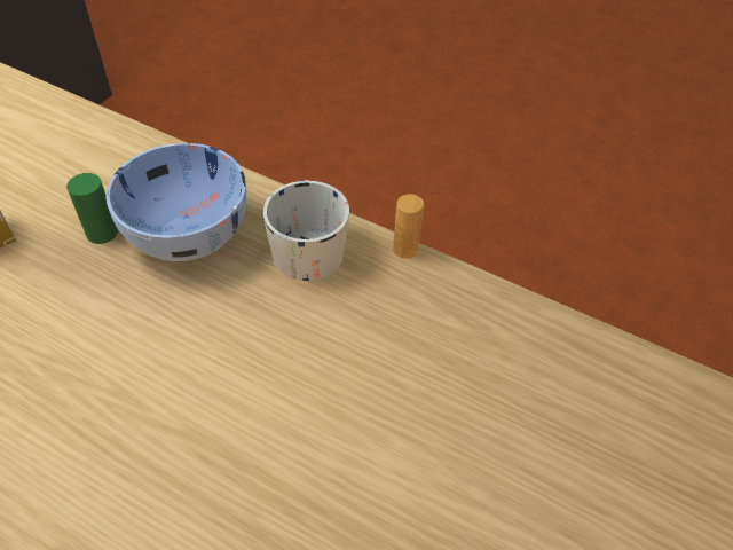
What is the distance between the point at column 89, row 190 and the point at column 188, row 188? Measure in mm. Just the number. 120
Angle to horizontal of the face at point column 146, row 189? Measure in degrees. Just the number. 64
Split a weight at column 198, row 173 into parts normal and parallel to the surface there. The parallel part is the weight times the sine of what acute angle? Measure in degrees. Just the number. 68
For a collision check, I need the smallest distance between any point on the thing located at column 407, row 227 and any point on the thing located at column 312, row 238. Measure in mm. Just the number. 52
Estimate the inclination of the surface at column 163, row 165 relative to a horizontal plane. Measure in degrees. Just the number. 80
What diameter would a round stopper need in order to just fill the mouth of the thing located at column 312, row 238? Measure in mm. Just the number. 85
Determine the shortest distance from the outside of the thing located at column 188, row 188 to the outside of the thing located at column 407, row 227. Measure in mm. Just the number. 165
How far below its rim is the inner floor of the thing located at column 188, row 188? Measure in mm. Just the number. 75
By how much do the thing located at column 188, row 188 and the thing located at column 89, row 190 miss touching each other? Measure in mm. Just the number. 8
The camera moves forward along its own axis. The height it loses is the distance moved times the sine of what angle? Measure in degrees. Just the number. 50
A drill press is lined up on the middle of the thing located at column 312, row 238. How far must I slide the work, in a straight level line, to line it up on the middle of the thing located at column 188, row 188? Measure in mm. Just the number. 143
